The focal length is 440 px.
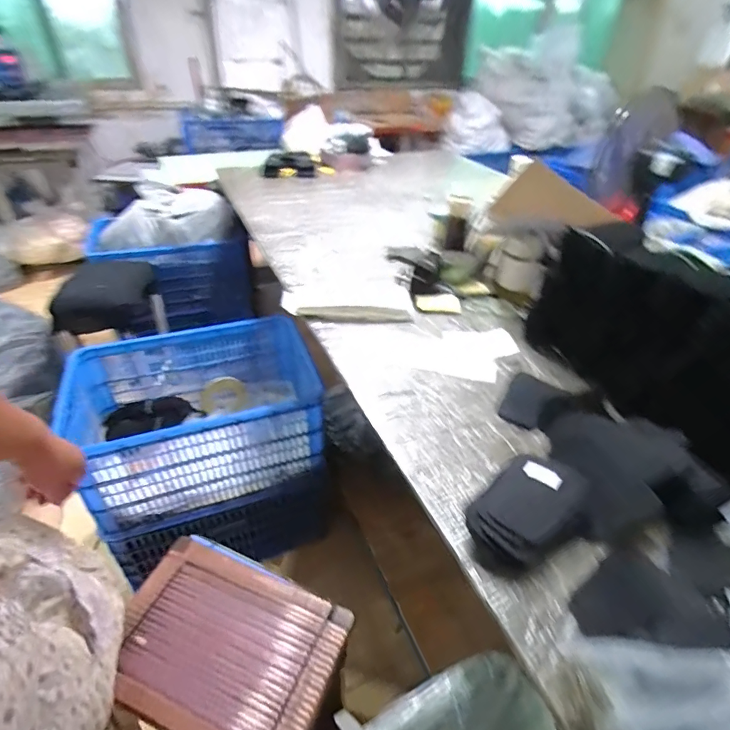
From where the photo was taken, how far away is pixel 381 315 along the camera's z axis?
1.018 m

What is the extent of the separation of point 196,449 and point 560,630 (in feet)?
2.679

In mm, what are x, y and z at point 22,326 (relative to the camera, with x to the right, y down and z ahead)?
(-1255, -141, 1627)

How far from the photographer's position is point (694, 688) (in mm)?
303

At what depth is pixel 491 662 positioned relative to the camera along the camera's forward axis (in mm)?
536

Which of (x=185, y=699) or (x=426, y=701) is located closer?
(x=426, y=701)

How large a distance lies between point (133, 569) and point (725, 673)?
1181 mm

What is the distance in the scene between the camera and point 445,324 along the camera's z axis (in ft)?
3.299

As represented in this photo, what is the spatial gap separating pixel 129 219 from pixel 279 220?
0.683 m

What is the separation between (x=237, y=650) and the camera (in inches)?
25.23

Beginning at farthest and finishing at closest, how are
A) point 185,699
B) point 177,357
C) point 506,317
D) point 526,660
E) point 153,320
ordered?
point 153,320
point 177,357
point 506,317
point 185,699
point 526,660

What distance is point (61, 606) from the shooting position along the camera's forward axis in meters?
0.431

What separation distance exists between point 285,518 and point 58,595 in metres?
0.841

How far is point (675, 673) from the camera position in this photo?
325mm

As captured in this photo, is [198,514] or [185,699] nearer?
[185,699]

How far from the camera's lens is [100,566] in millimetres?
641

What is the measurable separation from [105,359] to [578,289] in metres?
1.154

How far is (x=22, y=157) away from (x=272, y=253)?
5.907 feet

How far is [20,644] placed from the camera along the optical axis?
9.83 inches

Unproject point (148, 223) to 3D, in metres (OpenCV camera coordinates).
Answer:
(-0.838, -0.547, 1.721)

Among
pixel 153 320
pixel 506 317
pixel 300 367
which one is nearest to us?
pixel 506 317

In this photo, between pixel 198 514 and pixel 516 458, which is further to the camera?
pixel 198 514

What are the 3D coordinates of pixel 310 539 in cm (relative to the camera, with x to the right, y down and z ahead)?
(-15.7, 49.9, 127.0)
